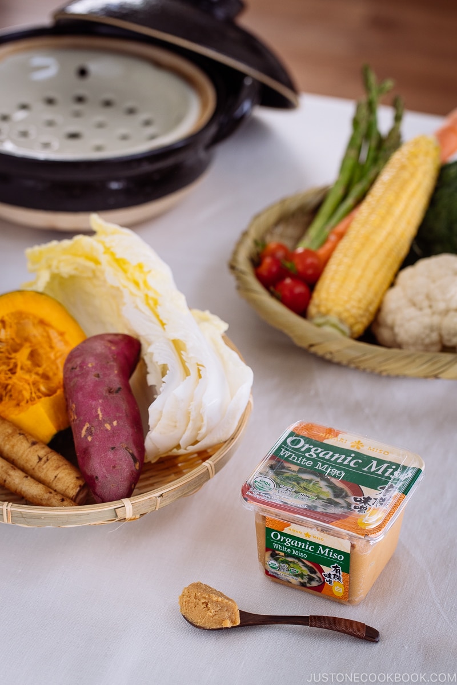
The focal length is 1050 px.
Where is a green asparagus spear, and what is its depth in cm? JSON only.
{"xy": [340, 180], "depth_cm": 102.3}
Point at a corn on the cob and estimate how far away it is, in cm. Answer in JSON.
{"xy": [376, 240], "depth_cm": 91.4}
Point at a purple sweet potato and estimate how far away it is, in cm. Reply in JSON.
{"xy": [105, 414], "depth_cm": 70.9}
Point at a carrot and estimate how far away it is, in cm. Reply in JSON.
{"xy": [335, 237], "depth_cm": 97.0}
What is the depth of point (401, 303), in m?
0.869
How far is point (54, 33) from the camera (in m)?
1.137
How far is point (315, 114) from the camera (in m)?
1.316
